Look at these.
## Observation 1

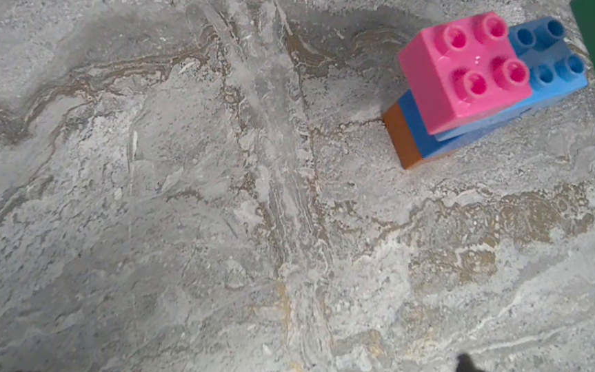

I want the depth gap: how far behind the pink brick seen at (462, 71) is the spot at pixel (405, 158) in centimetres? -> Around 8.6cm
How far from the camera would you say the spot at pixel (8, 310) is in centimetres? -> Around 19.1cm
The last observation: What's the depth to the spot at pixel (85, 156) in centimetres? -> Around 21.3cm
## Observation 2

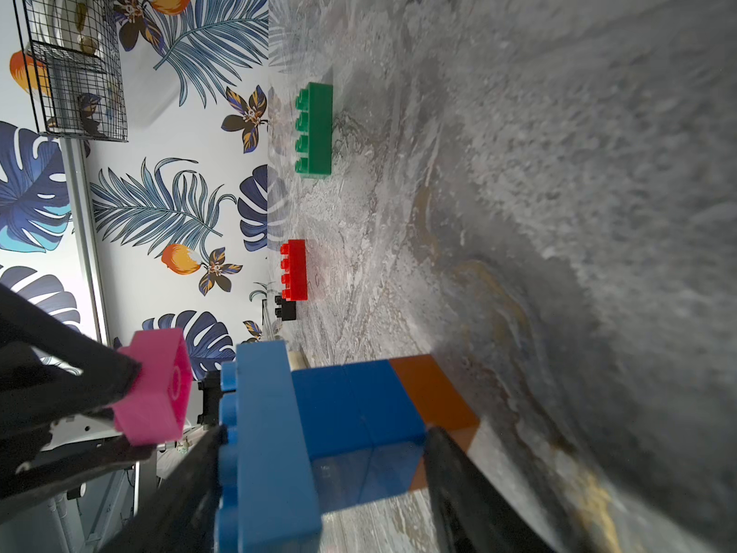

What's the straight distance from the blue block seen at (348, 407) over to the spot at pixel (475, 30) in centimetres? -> Around 12.1cm
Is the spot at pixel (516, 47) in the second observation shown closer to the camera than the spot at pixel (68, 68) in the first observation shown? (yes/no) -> Yes
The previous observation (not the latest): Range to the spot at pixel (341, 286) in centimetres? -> Around 23.2cm
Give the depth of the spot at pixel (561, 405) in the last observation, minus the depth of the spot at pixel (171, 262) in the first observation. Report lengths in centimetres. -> -12.9cm
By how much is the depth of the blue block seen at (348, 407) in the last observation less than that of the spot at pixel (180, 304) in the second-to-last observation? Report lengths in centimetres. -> 11.1cm
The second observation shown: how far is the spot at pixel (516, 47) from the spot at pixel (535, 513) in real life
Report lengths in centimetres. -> Around 11.9cm
